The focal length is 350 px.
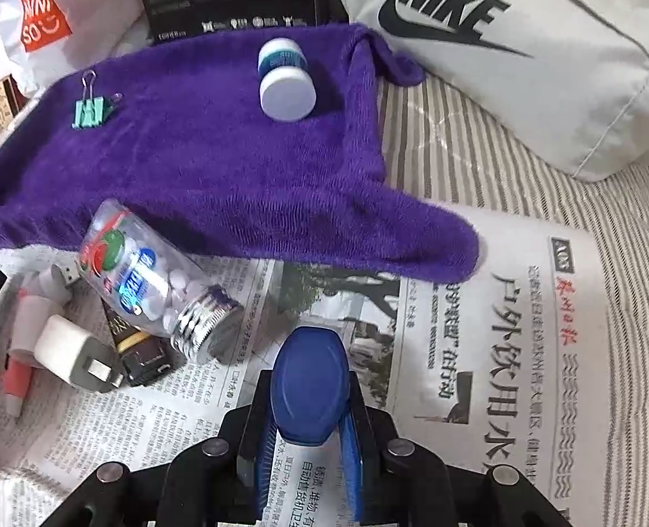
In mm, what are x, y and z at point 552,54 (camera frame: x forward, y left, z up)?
(149, -141, 132)

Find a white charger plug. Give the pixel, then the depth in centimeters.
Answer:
(73,355), 11.4 centimeters

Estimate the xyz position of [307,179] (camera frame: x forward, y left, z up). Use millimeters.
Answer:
(187, 9, 47)

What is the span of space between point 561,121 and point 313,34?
20.0cm

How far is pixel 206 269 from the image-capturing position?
165 mm

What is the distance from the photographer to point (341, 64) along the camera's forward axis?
0.234 meters

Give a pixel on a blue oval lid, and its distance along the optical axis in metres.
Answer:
(311, 391), 0.090 metres

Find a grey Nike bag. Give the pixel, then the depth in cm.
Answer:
(553, 51), 14.8 cm

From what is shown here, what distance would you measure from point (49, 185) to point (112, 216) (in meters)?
0.157

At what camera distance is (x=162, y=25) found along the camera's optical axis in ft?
1.038

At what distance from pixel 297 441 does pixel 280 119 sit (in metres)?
0.195

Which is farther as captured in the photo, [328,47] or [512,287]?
[328,47]

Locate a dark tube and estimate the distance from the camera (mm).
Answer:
(140, 355), 131 mm

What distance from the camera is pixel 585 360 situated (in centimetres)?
12.6

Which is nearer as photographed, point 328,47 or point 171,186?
point 171,186

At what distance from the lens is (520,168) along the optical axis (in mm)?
202

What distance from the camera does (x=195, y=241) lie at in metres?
0.158

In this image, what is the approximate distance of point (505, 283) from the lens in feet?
0.489

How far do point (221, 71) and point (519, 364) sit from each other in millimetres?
308

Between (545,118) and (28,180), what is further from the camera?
(28,180)

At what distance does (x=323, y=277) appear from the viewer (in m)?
0.159

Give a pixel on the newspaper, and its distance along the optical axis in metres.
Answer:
(498, 361), 0.132 metres
